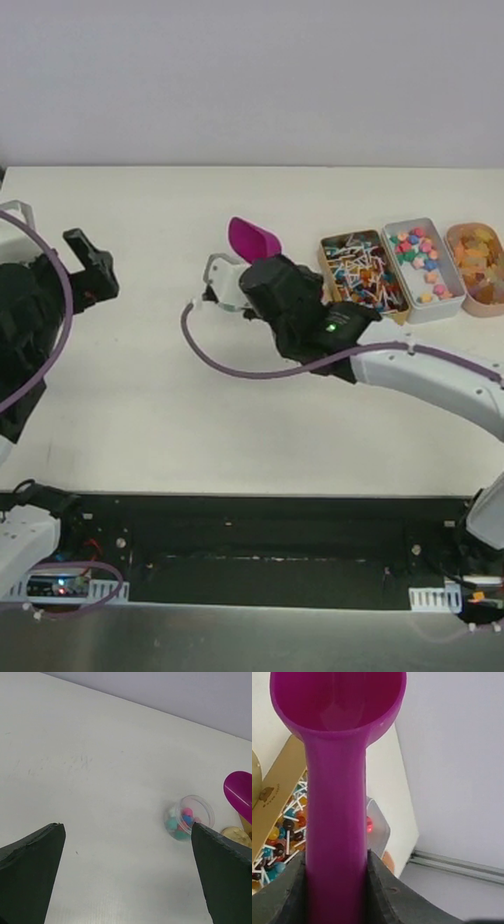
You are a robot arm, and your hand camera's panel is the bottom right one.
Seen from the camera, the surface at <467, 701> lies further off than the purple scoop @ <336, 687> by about 0.392 metres.
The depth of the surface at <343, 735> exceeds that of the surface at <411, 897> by 0.029 metres.
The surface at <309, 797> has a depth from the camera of 0.121 metres.
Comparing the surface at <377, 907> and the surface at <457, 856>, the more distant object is the surface at <457, 856>.
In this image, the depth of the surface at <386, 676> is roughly 0.143 metres.
